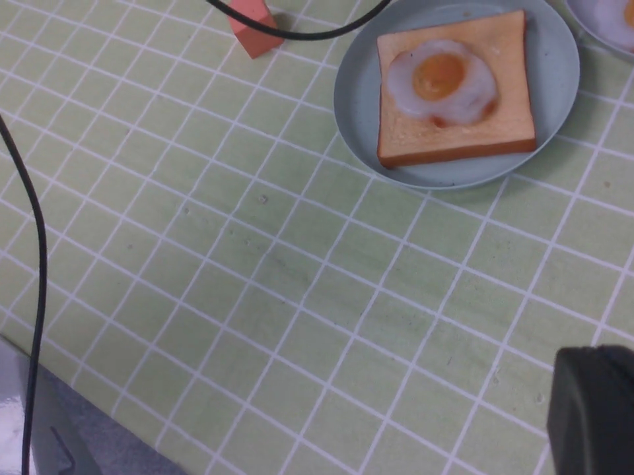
Q: distance camera point (181, 299)
A: 48.5 centimetres.
Q: 24 centimetres — is point (378, 42) closer than that to the camera? True or false?
A: False.
Q: Please determine whether point (524, 227) is closer to the camera than point (130, 125). True or false?
A: True.
Q: Of point (495, 388) and point (156, 43), is the latter farther from the camera? True or false?
A: True.
Q: Compute the depth of point (558, 187) in camera coordinates.
A: 41.3 centimetres.
Q: How much is the distance from point (156, 43) to point (495, 388)?
A: 45.5 centimetres.
Q: Based on this photo, what's the distance between point (181, 299) and point (130, 125)?
A: 19.1 centimetres.
